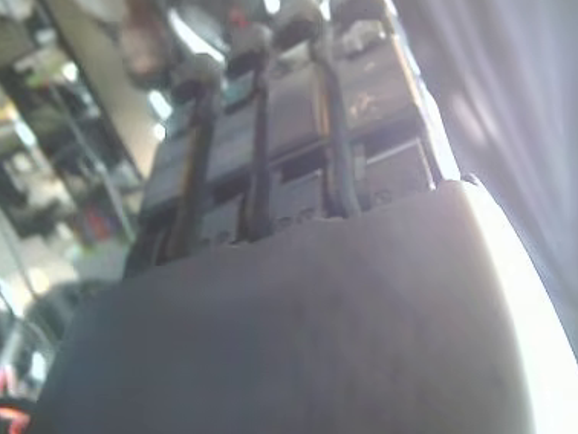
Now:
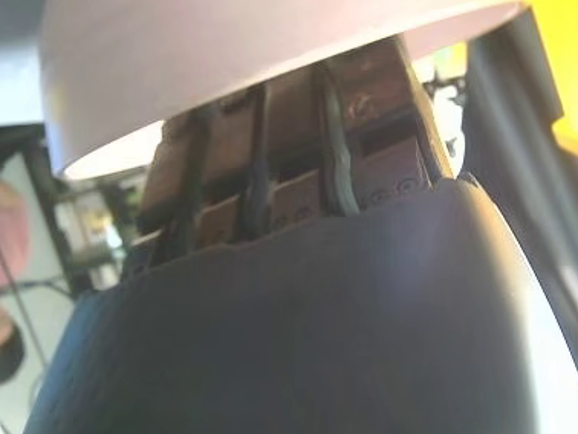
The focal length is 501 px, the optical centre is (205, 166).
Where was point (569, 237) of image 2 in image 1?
[461, 34]
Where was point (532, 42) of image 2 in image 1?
out of view
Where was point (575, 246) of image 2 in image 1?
[467, 42]
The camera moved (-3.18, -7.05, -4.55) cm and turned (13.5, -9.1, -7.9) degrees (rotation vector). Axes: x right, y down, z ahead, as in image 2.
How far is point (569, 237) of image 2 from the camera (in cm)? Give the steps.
Match in image 1: (461, 34)
Lens distortion: small
With the camera's turn undone = (461, 34) rotated by (-13.5, 9.1, 7.9) degrees = (572, 192)
Parallax in y = 192 - 237 = -45 px
Pixels from centre = 192 - 166 = 26 px
Depth = (focal length * move down - pixels from centre * move ahead) / parallax = (501 * (-7.05) - 26 * (-4.55)) / (-45) = (-3532.05 - (-118.3)) / (-45) = -3413.75 / (-45) = 75.9 cm
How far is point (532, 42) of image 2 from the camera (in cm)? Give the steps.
Match in image 1: out of view, so can't triangulate
Estimated depth: about 74.9 cm
